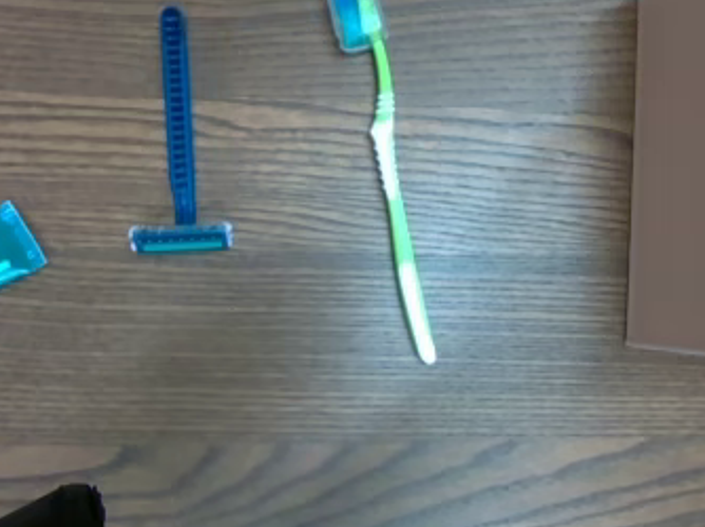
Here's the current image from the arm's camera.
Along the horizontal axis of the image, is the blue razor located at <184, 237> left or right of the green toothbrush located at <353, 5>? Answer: left
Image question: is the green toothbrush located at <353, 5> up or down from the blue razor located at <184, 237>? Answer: up
